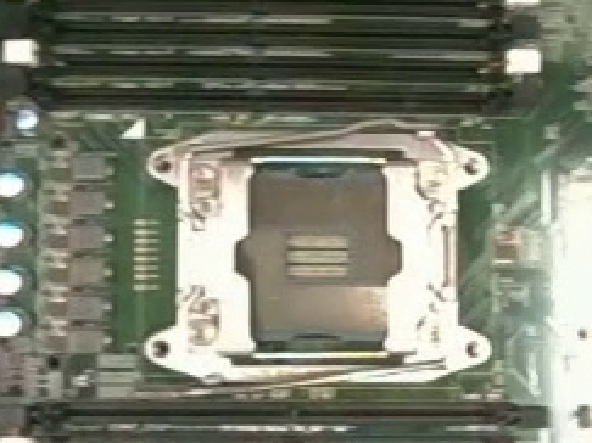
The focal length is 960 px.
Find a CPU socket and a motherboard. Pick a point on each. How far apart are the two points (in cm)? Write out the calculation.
CPU socket: pixel (313, 237), depth ≈ 29.5 cm
Motherboard: pixel (249, 278), depth ≈ 29.3 cm
Difference in the image plane ≈ 2.3 cm
Depth difference = 29.5 - 29.3 = 0.2 cm
Distance = √(difference in the image plane² + depth difference²) = √(2.3² + 0.2²) = 2.3 cm
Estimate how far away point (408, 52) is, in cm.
29.9
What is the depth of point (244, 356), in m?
0.292
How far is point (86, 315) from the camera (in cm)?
28.9
